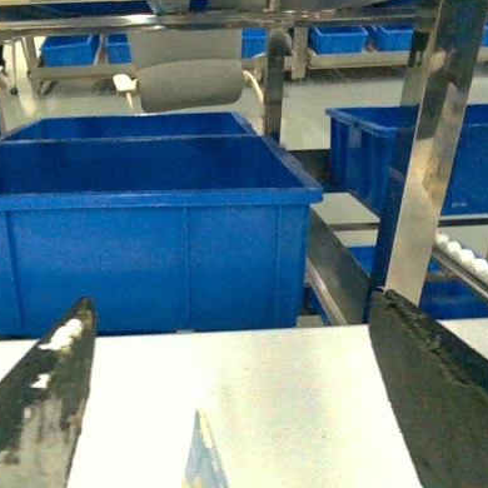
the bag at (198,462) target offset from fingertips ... Left: 6 millimetres; down: 163 millimetres; forward: 69 millimetres.
